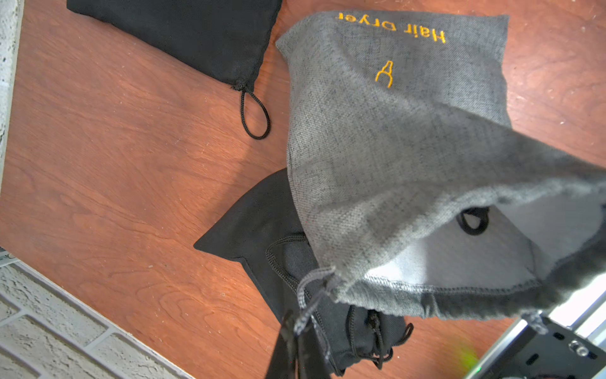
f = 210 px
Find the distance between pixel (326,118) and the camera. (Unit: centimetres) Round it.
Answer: Maybe 15 centimetres.
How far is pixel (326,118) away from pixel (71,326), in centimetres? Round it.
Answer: 52 centimetres
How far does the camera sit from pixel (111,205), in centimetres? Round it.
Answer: Estimated at 31 centimetres.
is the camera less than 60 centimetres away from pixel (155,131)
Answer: Yes.
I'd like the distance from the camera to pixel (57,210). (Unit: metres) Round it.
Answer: Close to 0.33 metres.
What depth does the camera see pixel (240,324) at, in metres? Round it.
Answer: It's about 0.30 metres away.
